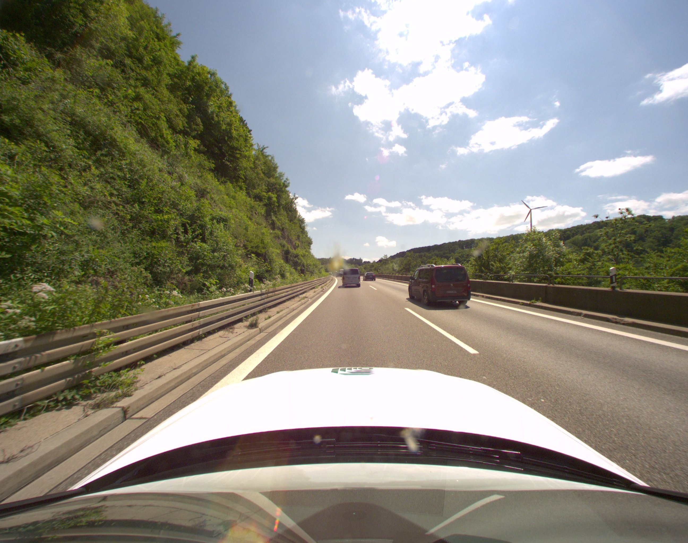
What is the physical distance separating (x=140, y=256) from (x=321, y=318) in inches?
213

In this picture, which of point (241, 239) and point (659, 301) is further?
point (241, 239)

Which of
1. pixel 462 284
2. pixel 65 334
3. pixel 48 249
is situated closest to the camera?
pixel 65 334

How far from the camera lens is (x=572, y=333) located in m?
6.00

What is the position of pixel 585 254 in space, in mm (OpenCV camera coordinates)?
(18919, -1257, 20544)

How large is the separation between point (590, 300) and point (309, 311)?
967 cm

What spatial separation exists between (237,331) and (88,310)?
11.0 feet

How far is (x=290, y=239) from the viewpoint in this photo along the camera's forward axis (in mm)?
40205

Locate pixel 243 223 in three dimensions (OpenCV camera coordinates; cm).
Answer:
(-713, -311, 1742)

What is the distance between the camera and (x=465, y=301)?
400 inches

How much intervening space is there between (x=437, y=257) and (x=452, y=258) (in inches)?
221

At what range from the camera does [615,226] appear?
20807 mm

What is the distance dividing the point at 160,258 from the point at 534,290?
13904 millimetres

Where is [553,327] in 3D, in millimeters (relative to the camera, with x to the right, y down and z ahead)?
(5242, 1460, 6589)

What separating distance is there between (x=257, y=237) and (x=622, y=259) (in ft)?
94.4

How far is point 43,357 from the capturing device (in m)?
2.58

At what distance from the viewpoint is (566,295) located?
9.32 m

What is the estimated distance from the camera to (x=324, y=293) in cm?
1957

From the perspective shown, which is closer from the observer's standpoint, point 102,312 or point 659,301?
point 102,312

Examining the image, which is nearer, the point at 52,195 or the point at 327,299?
the point at 52,195

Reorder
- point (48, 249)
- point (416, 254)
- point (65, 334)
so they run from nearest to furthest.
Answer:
1. point (65, 334)
2. point (48, 249)
3. point (416, 254)

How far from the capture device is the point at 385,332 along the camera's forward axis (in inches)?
255

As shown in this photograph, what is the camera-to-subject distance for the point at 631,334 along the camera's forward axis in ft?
19.9
